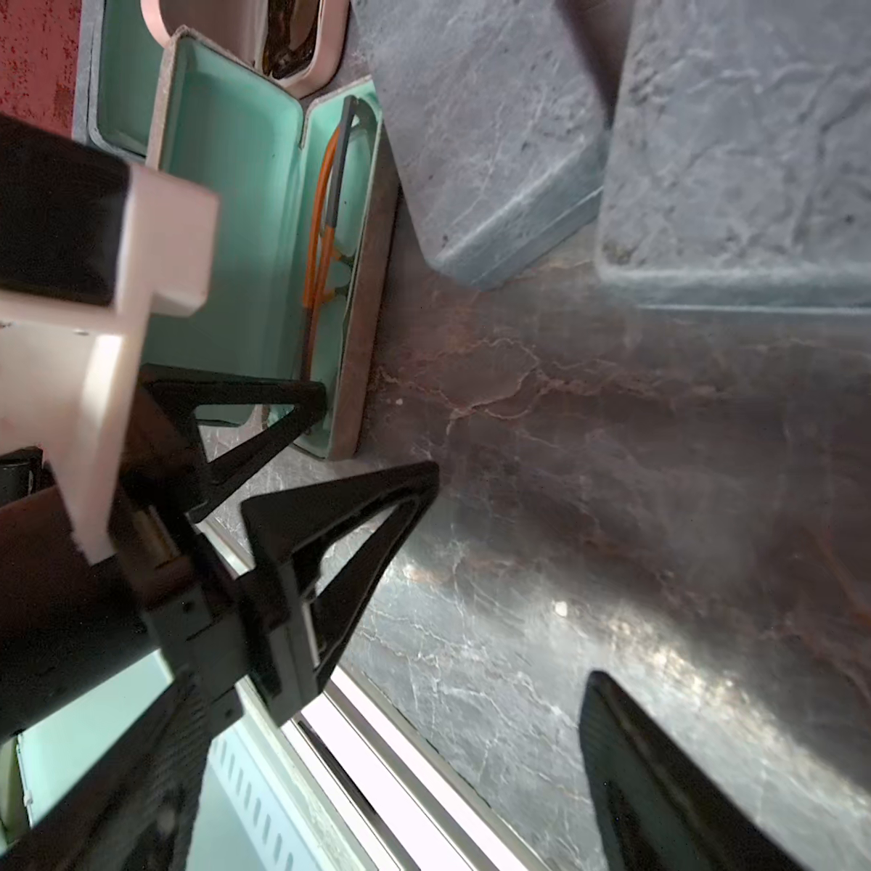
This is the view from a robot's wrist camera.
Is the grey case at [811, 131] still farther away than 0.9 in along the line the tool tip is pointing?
Yes.
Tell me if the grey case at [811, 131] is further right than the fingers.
Yes.
